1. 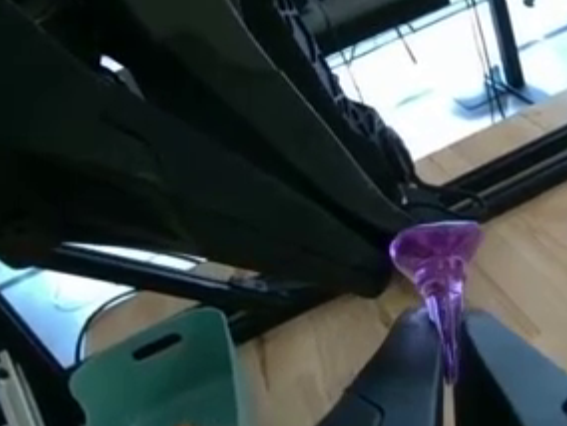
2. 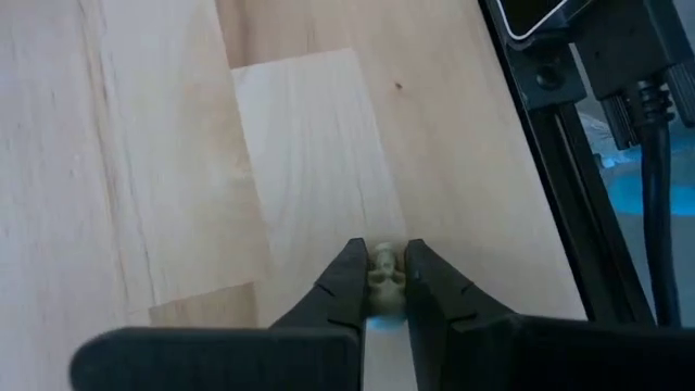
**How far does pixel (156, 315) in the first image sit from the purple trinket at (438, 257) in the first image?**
~69 centimetres.

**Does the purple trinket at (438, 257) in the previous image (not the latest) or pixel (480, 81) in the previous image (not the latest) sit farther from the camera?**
Pixel (480, 81) in the previous image (not the latest).

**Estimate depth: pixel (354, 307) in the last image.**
~7 centimetres.

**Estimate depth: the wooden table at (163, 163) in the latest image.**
~9 centimetres.

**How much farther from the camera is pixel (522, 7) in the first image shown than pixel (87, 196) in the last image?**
322 centimetres.

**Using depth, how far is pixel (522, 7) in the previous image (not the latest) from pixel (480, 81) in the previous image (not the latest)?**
~70 centimetres.

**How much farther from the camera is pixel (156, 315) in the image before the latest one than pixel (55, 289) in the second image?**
67 centimetres.

